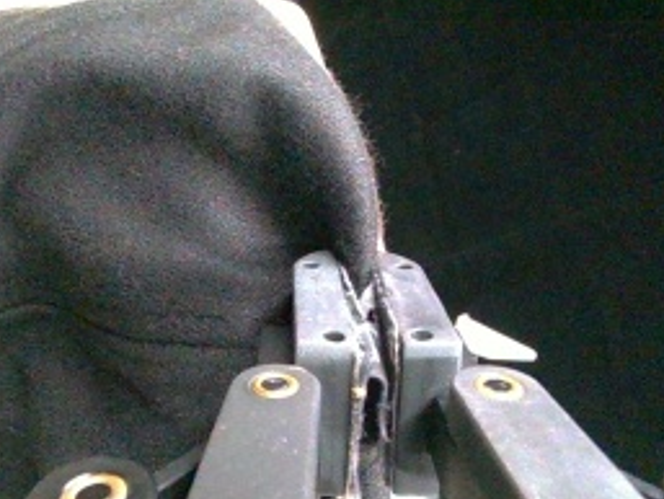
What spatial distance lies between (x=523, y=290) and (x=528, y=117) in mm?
389

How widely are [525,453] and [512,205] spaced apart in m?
1.31

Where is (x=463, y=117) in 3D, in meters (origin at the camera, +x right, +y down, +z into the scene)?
(0.315, -0.316, 1.375)

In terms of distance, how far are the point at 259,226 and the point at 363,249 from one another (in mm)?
28

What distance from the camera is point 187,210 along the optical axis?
4.95 inches

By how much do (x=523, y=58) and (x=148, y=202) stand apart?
129.8cm

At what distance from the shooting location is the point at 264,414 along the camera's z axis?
6.8 cm

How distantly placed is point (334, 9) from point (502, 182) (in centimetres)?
71.6

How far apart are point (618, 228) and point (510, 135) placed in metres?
0.31

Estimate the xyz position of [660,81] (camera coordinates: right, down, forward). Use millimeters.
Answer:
(614, -314, 1088)

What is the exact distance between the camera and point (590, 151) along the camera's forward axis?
1187mm

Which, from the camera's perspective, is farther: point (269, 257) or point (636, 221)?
point (636, 221)

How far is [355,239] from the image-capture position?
115 millimetres

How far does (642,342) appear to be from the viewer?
1152mm

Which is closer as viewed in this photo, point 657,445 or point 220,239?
point 220,239

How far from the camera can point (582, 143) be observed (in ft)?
3.93

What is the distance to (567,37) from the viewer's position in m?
1.20

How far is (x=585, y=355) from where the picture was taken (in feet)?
4.03

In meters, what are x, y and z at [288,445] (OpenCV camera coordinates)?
(-0.005, 0.022, 0.062)

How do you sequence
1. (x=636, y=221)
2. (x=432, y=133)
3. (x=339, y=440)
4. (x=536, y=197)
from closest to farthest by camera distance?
1. (x=339, y=440)
2. (x=636, y=221)
3. (x=536, y=197)
4. (x=432, y=133)

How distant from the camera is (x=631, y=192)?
3.745ft

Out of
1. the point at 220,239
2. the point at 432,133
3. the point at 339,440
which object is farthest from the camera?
the point at 432,133

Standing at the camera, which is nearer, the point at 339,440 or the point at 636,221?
the point at 339,440
